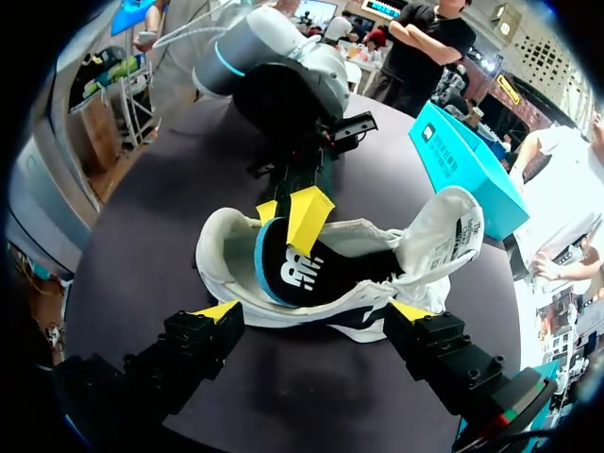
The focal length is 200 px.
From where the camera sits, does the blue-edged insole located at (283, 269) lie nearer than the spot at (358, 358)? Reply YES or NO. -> YES.
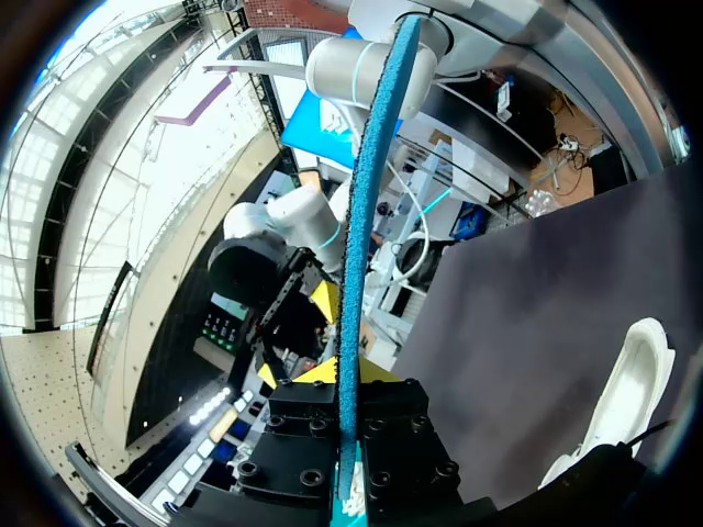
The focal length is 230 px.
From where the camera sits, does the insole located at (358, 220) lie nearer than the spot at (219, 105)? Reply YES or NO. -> YES.
